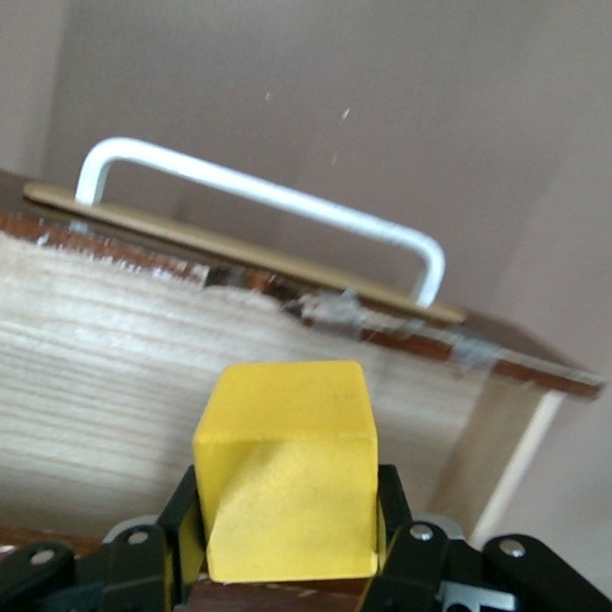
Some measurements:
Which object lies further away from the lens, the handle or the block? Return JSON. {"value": "handle"}
